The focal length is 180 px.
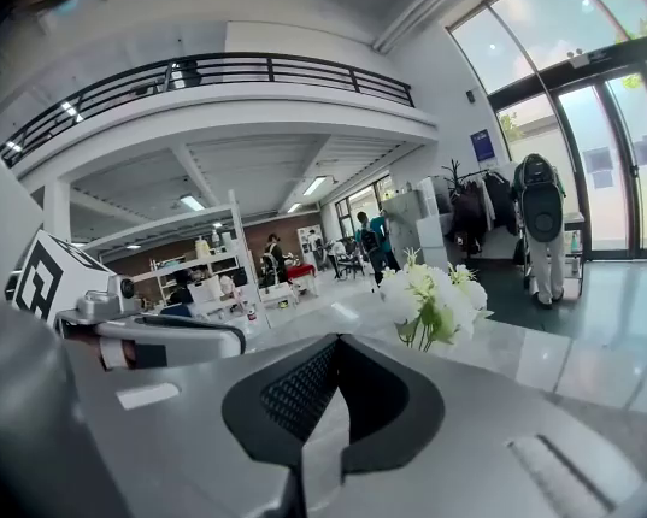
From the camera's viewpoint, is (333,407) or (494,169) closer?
(333,407)

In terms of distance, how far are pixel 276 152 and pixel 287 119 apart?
1.221 metres

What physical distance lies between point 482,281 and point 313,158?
10.664ft

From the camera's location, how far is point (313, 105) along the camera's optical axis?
1.711 m

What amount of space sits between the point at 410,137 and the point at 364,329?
3.097 m

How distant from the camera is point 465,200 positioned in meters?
1.879

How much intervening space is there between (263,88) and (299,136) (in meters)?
1.065

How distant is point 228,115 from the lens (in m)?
1.411

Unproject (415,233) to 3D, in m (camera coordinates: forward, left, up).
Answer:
(3.195, -1.740, 0.488)

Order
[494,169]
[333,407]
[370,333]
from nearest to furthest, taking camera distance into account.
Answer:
[333,407], [370,333], [494,169]

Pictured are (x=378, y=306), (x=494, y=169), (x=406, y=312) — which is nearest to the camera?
(x=406, y=312)

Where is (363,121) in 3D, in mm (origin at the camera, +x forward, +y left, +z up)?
(1958, -476, 1779)

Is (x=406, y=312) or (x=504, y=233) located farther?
(x=504, y=233)

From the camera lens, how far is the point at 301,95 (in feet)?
5.142

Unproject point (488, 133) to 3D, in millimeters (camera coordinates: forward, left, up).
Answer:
(1694, -2383, 1849)

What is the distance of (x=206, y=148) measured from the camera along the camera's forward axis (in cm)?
208.4

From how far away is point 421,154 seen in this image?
9.625ft

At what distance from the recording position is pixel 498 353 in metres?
0.293

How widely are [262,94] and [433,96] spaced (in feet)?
9.703

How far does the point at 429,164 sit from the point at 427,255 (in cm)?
175.5

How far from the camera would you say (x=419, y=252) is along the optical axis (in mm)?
3144

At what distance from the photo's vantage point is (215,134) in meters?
1.498

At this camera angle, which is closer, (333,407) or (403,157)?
(333,407)
